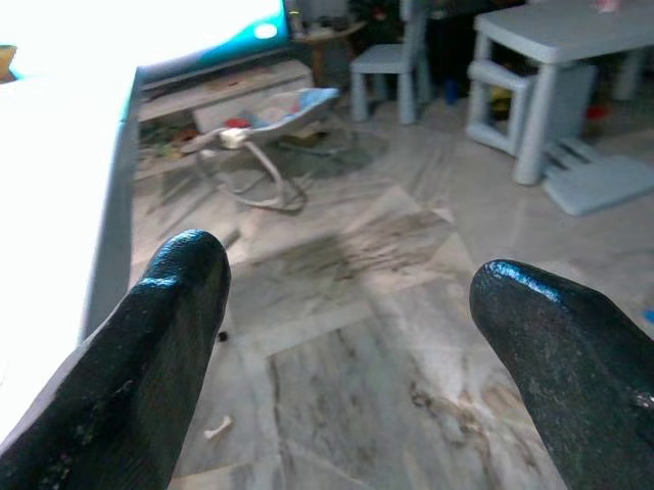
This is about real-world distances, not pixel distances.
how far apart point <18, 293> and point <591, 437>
Approximately 329 millimeters.

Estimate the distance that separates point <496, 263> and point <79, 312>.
Approximately 250 millimeters.

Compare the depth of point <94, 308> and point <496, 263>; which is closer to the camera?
Point <496, 263>.

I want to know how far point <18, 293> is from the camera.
Approximately 278 millimeters.

